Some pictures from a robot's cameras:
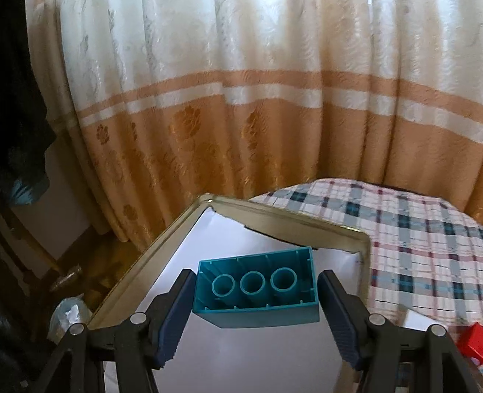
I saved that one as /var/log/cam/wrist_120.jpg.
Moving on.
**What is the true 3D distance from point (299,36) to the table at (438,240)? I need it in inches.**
It's about 14.9 inches.

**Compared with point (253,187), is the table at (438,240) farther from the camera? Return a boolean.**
false

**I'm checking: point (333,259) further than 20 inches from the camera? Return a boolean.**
false

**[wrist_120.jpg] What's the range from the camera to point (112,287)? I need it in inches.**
35.2 inches from the camera.

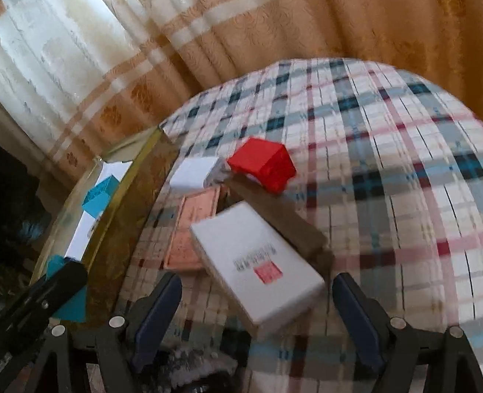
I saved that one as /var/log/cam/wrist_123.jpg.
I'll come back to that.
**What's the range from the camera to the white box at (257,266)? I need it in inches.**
4.2 inches or so.

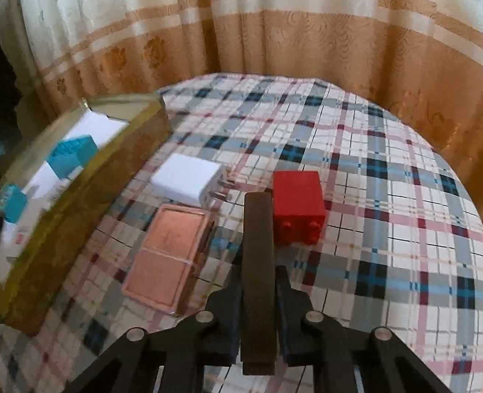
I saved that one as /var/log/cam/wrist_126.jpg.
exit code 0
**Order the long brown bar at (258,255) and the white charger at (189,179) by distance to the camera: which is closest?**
The long brown bar sits closer.

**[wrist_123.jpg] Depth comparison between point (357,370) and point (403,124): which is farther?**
Farther: point (403,124)

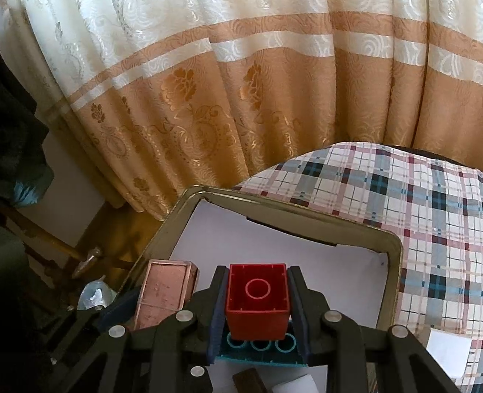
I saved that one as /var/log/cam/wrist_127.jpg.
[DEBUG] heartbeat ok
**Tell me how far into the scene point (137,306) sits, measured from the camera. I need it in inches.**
Approximately 5.8 inches.

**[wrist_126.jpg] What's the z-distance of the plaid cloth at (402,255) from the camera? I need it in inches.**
The camera is 4.9 inches from the plaid cloth at (402,255).

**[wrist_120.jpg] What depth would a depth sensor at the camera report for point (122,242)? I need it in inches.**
It's about 43.6 inches away.

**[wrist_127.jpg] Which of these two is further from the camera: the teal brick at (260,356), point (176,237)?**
My answer is point (176,237).

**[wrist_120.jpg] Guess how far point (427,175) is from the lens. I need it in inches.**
The depth is 12.1 inches.

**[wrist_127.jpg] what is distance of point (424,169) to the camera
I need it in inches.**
About 8.4 inches from the camera.

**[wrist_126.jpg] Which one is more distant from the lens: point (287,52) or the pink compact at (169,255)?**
That would be point (287,52).

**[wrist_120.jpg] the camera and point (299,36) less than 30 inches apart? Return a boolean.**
true

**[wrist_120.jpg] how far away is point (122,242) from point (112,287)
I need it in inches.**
About 10.9 inches apart.

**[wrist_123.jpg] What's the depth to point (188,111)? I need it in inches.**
The depth is 15.2 inches.

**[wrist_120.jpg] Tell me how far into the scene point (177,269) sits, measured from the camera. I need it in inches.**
Estimated at 8.9 inches.

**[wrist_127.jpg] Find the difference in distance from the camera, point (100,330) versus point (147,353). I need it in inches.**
Something like 2.0 inches.

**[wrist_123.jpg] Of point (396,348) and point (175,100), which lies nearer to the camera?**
Point (396,348) is in front.

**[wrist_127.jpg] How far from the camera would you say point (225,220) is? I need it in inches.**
Estimated at 8.8 inches.

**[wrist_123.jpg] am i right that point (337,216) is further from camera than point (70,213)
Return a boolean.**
false

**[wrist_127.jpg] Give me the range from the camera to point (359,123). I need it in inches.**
It's 12.5 inches away.

